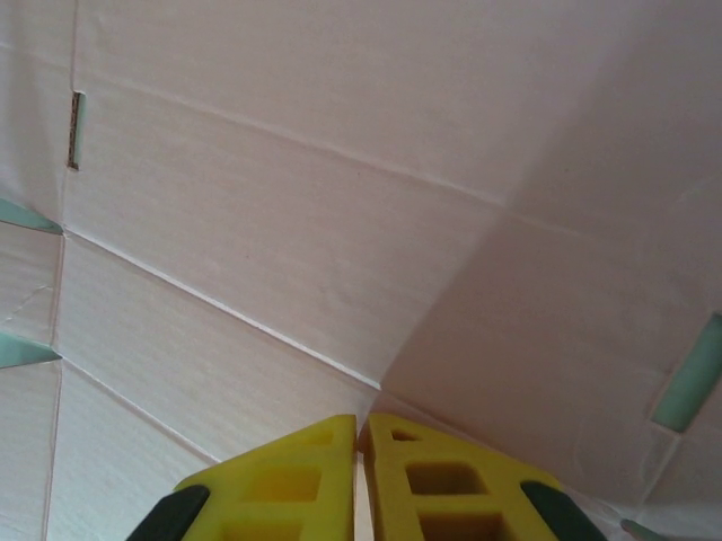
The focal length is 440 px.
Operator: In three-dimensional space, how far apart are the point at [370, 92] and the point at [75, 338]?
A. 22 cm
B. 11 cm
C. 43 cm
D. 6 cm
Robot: B. 11 cm
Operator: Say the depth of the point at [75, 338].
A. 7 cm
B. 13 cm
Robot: B. 13 cm
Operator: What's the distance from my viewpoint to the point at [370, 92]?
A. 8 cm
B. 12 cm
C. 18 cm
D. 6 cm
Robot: A. 8 cm
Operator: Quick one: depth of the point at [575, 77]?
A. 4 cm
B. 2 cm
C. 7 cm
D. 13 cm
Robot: C. 7 cm
